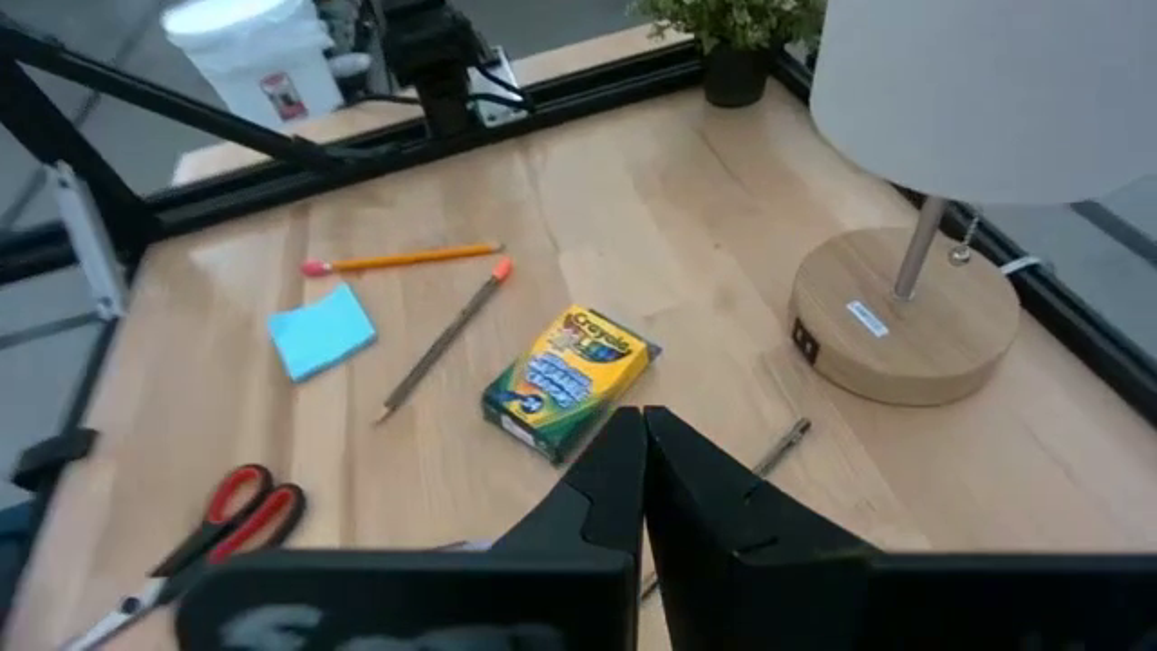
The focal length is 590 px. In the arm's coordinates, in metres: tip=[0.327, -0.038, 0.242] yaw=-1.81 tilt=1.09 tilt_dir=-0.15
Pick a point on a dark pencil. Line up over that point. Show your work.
Dark pencil: at (499, 272)
Spot straight below the gripper: below the image
Gap right in the image ≈ -0.122 m
Gap up in the image ≈ 0.315 m
Image right, in the arm's axes = (cos(yaw), sin(yaw)) = (cos(-1.81), sin(-1.81)) = (-0.237, -0.972)
Image up, in the arm's axes = (-sin(yaw), cos(yaw)) = (0.972, -0.237)
Move = gap right × image right + gap up × image up = -0.122 × (-0.237, -0.972) + 0.315 × (0.972, -0.237) = (0.335, 0.044) m
New position = tip + move = (0.327, -0.038) + (0.335, 0.044) = (0.662, 0.006) m
Distance to move = √(0.335² + 0.044²) = 0.338 m
Already lined up (within 0.02 m)? 0.338 ≥ 0.02, so no
